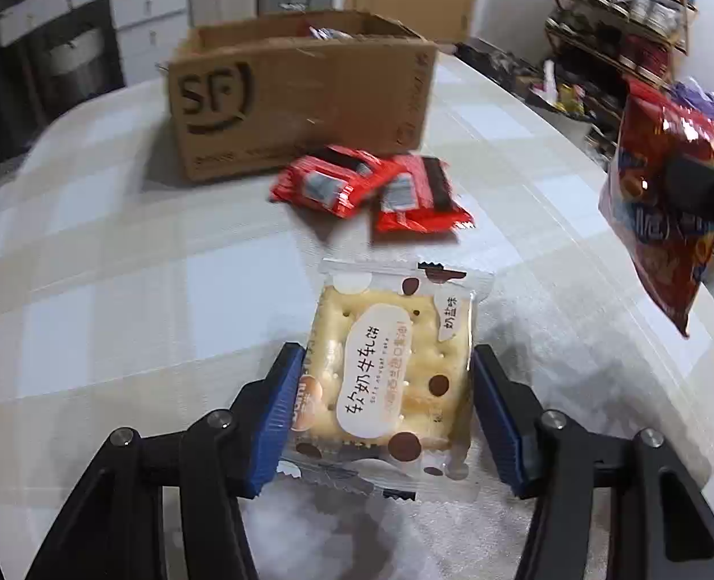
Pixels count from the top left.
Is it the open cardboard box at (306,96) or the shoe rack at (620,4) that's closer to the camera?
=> the open cardboard box
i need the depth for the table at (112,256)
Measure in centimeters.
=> ~20.9 centimeters
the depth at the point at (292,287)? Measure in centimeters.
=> ~20.2 centimeters
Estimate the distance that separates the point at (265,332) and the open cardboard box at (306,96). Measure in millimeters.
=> ~172 millimeters
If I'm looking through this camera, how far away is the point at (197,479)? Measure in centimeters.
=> ~5.9 centimeters
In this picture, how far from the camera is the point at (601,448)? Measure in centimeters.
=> ~6.3 centimeters
